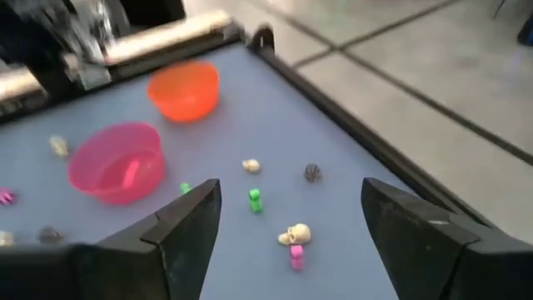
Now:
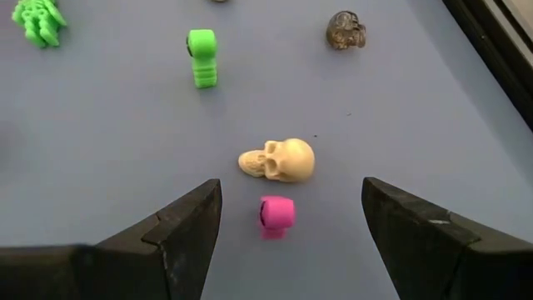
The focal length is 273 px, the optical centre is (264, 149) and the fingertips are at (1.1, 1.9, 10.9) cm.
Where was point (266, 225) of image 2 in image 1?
[292, 257]
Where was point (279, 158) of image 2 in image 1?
[294, 233]
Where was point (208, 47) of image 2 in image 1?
[257, 195]
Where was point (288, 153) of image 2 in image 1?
[297, 230]
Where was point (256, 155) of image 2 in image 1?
[284, 235]
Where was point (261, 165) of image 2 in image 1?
[287, 238]
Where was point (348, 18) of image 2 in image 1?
[313, 167]
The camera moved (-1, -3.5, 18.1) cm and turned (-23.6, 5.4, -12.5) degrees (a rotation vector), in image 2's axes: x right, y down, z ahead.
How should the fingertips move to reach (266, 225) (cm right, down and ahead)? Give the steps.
Same point in image 1: (292, 257)
Lens distortion: small
Corrected for the turn = (292, 257) rotated by (23.6, -5.4, 12.5) degrees = (255, 140)
Parallax in y = 140 - 225 = -85 px
Pixels from centre = 140 - 149 = -9 px
Depth = (focal length · move down - pixels from centre · move ahead) / parallax = (273 · (-3.5) - (-9) · 18.1) / (-85) = (-955.5 - (-162.9)) / (-85) = -792.6 / (-85) = 9.3 cm
Right of the camera = (x - centre x) · depth / focal length = (266 - 264) · 9.3 / 273 = 0.1 cm
Down from the camera = (y - centre y) · depth / focal length = (225 - 149) · 9.3 / 273 = 2.6 cm
From the fingertips = (right, down, depth) - fingertips = (0.1, 2.6, 9.3) - (1.1, 1.9, 10.9) = (-1.0, 0.7, -1.6) cm
If I closed now, would that point be between the fingertips? yes
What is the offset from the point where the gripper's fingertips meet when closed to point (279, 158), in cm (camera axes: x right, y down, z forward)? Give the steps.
Same point in image 1: (294, 233)
Lens distortion: small
Corrected for the turn = (294, 233) rotated by (23.6, -5.4, 12.5) degrees = (261, 120)
Parallax in y = 120 - 158 = -38 px
Pixels from centre = 120 - 149 = -29 px
Depth = (focal length · move down - pixels from centre · move ahead) / parallax = (273 · (-3.5) - (-29) · 18.1) / (-38) = (-955.5 - (-524.9)) / (-38) = -430.6 / (-38) = 11.3 cm
Right of the camera = (x - centre x) · depth / focal length = (279 - 264) · 11.3 / 273 = 0.6 cm
Down from the camera = (y - centre y) · depth / focal length = (158 - 149) · 11.3 / 273 = 0.4 cm
From the fingertips = (right, down, depth) - fingertips = (0.6, 0.4, 11.3) - (1.1, 1.9, 10.9) = (-0.5, -1.5, 0.4) cm
If I closed now, would that point be between the fingertips? maybe
